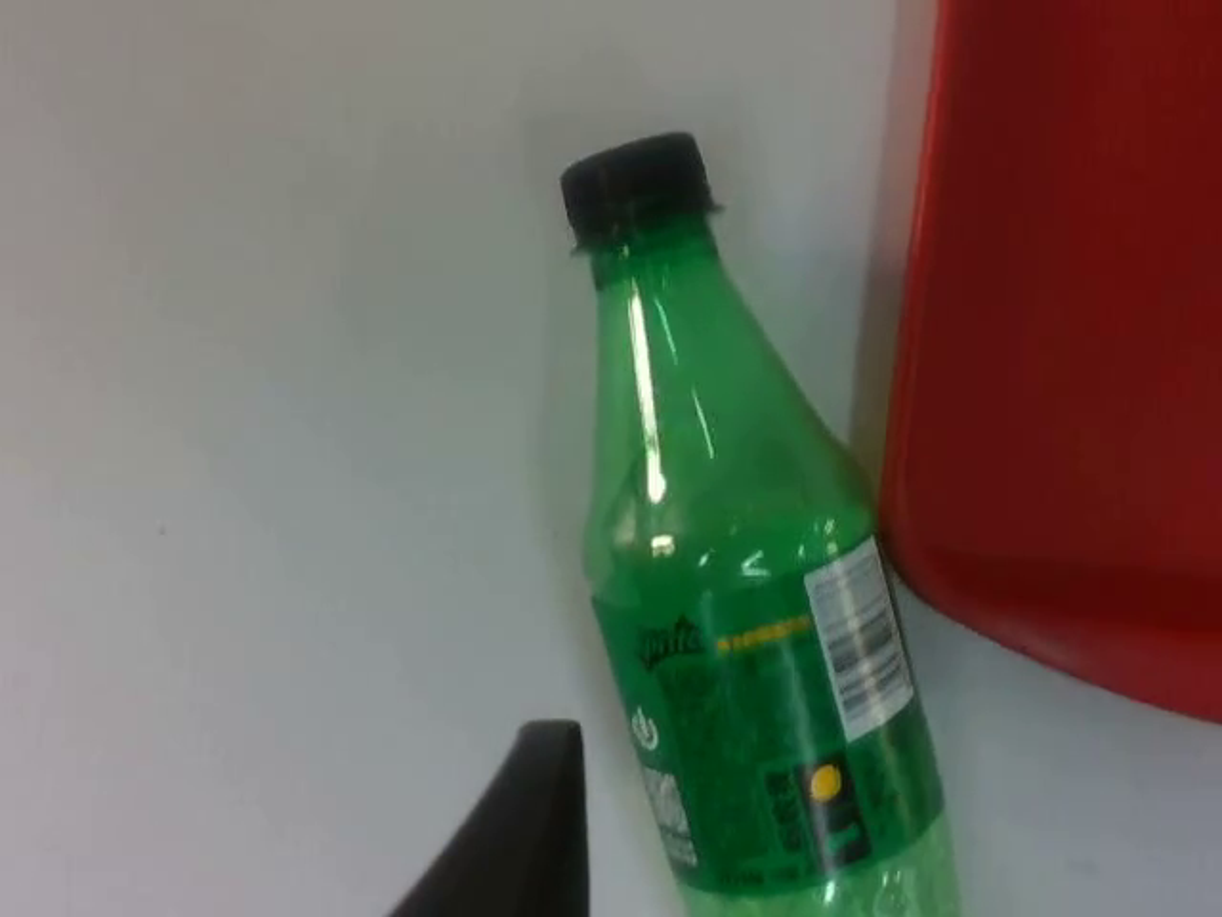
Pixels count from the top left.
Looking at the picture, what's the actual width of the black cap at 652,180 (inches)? It measures about 0.6 inches.
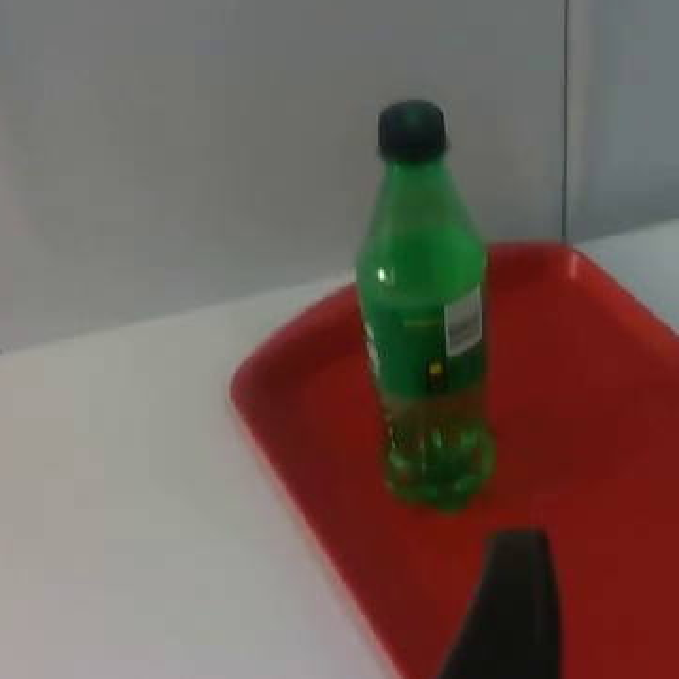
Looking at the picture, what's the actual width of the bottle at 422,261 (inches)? It measures about 2.2 inches.
